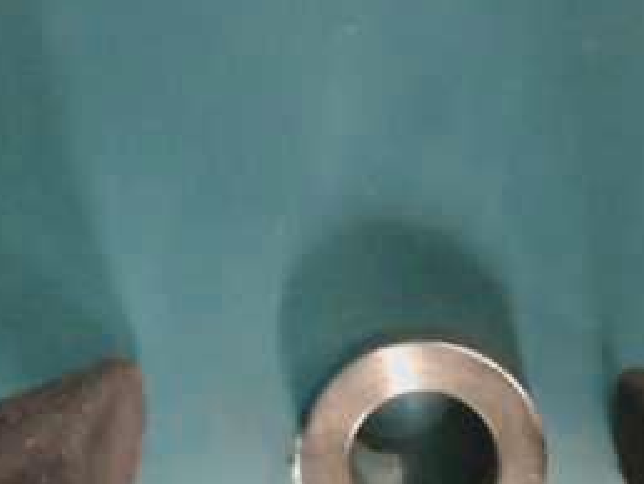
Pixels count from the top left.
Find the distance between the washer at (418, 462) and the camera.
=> About 154 mm.
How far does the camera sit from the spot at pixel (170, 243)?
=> About 151 mm.
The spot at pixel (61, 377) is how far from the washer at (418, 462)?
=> About 35 mm.
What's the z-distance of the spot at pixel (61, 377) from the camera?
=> About 154 mm.
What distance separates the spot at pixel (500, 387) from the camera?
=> About 148 mm.
